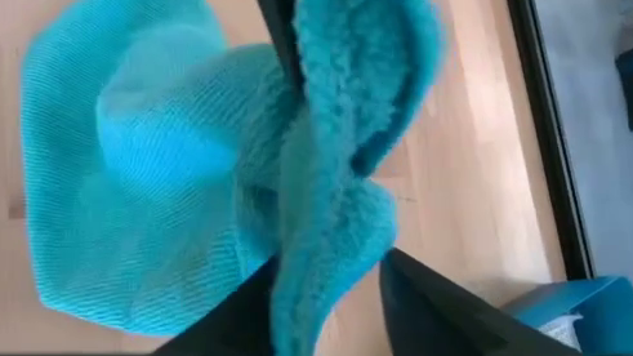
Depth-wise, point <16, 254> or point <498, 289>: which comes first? point <16, 254>
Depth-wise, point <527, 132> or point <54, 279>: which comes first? point <54, 279>
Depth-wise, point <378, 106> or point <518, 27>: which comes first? point <378, 106>
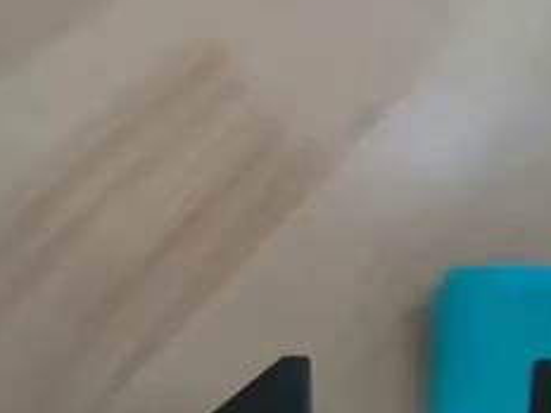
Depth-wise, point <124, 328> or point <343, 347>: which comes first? point <124, 328>
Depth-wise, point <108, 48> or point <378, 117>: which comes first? point <108, 48>
